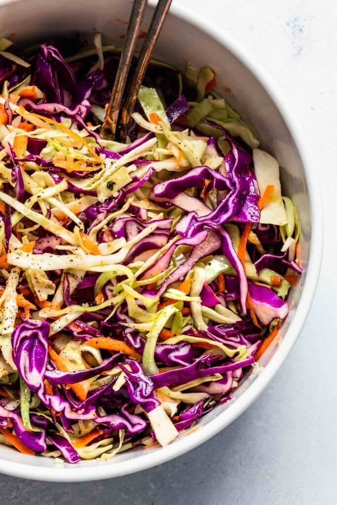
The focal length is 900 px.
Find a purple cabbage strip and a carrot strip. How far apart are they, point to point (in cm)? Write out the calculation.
Purple cabbage strip: pixel (196, 371), depth ≈ 46.8 cm
Carrot strip: pixel (112, 345), depth ≈ 46.9 cm
Offset across the image ≈ 4.5 cm
Depth offset = 46.9 − 46.8 = 0.1 cm
Total distance = √(offset across the image² + depth offset²) = √(4.5² + 0.1²) = 4.5 cm
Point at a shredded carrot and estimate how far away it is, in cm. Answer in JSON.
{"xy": [70, 133], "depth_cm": 48.1}
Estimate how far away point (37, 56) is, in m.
0.499
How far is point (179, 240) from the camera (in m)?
0.473
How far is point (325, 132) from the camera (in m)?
0.550
